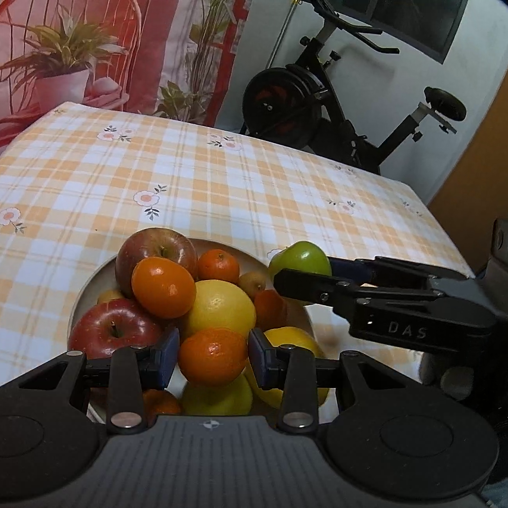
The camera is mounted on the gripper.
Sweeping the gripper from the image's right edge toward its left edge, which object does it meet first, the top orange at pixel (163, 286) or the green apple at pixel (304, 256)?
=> The green apple.
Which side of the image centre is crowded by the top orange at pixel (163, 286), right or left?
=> Left.
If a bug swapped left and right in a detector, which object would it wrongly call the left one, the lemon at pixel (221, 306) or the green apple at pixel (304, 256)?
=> The green apple.
